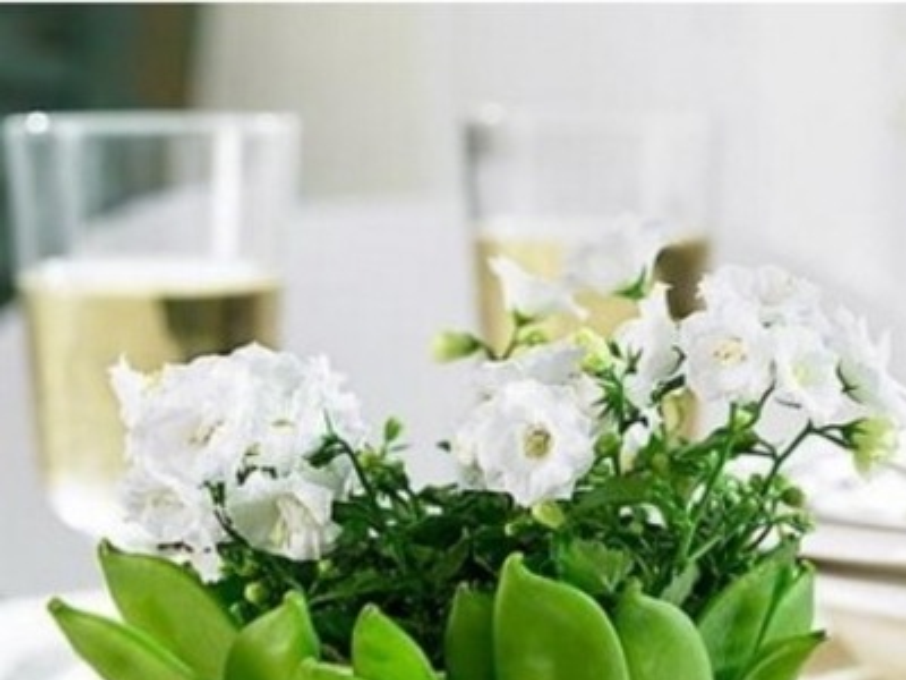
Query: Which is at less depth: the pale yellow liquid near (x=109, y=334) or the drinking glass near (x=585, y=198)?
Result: pale yellow liquid
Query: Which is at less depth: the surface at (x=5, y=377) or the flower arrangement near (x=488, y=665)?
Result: flower arrangement near (x=488, y=665)
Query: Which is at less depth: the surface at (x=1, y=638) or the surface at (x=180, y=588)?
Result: surface at (x=180, y=588)
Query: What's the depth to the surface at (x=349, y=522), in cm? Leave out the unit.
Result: 83
